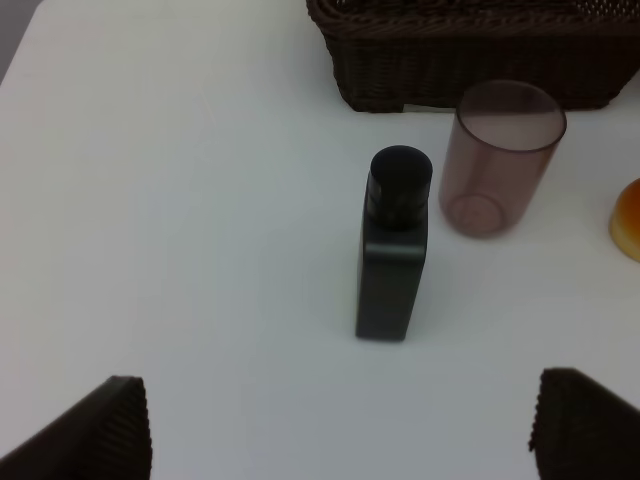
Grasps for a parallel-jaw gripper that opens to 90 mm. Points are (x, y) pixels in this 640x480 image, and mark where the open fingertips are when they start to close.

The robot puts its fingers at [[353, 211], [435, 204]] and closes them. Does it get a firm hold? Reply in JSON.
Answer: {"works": true}

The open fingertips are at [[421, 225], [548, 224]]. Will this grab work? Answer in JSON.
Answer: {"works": false, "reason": "finger_hits_object"}

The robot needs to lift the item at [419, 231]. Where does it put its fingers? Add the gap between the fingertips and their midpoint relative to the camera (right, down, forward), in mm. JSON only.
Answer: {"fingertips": [[343, 216], [444, 219]], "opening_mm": 53, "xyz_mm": [37, -13, 320]}

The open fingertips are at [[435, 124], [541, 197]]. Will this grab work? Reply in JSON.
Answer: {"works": true}

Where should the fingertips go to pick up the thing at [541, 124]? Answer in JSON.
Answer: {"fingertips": [[435, 128], [569, 166]]}

